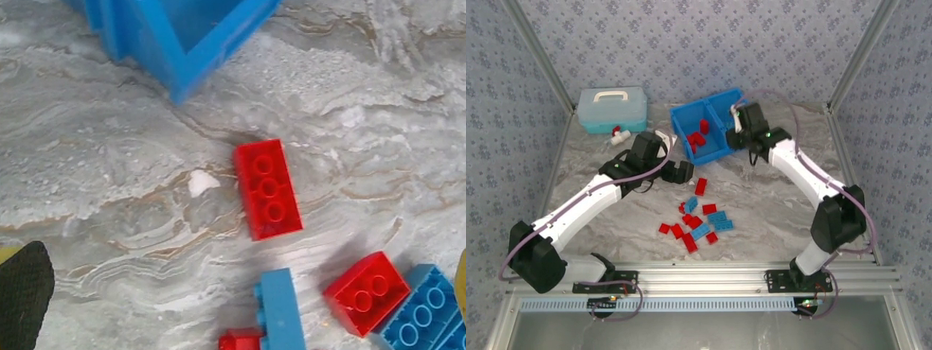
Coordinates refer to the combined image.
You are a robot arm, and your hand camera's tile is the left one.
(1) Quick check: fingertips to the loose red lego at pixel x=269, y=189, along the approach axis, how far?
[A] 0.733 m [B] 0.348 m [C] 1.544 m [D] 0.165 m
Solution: D
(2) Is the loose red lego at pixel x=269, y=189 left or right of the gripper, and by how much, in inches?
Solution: right 0.6 in
